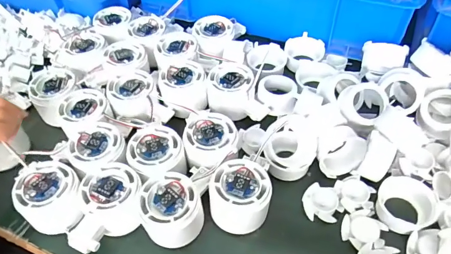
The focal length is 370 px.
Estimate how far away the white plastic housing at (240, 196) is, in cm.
36.2
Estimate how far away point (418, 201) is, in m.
0.360
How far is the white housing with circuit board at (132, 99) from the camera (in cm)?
45.0
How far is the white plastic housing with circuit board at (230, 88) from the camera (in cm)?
45.3
